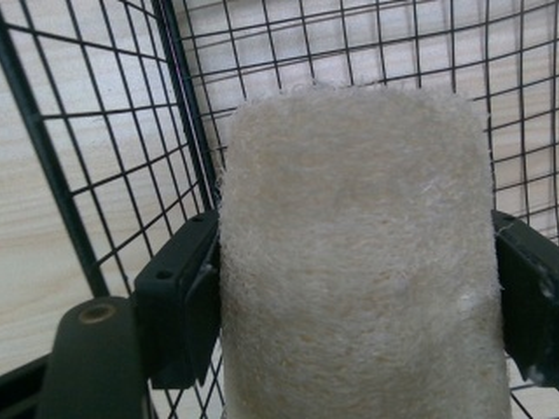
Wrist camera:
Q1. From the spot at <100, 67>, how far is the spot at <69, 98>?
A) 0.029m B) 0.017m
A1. B)

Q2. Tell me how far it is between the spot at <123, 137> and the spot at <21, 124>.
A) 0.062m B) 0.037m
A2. B)

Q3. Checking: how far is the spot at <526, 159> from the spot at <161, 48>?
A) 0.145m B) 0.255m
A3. A)

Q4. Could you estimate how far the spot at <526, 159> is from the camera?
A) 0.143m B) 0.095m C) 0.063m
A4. A)

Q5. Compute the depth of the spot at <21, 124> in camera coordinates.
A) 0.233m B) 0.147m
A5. B)

